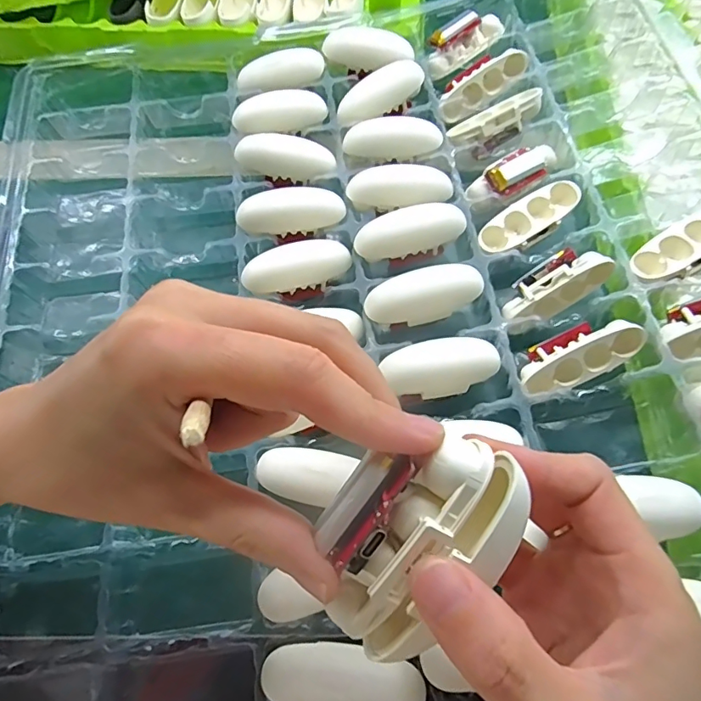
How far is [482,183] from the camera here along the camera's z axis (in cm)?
31.4

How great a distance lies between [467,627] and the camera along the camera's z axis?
0.108 m

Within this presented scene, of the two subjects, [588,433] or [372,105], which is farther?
[372,105]

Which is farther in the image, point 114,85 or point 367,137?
point 114,85

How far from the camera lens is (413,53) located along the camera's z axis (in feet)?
1.200

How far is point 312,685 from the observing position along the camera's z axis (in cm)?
20.5

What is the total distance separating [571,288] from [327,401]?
8.21 inches

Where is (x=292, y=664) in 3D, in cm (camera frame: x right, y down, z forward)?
(-2.5, 13.4, 20.9)

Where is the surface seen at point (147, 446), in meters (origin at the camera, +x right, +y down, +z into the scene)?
(-0.051, 0.024, 0.122)

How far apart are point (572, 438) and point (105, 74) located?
44.8cm

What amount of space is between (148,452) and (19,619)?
0.208 meters

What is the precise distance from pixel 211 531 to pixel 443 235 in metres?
0.225

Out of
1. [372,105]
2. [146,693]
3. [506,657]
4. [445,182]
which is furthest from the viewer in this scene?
[372,105]

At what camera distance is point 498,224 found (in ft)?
0.966

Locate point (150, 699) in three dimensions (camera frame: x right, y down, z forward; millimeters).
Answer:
(-95, 167, 233)

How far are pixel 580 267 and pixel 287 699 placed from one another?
0.252 m

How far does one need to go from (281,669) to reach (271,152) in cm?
29.4

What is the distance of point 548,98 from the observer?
0.325 metres

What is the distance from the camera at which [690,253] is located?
25.6 centimetres

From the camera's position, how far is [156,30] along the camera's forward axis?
1.348 ft

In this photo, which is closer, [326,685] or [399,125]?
[326,685]

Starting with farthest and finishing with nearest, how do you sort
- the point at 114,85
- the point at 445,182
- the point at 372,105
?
1. the point at 114,85
2. the point at 372,105
3. the point at 445,182

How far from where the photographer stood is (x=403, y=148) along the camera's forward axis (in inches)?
12.91
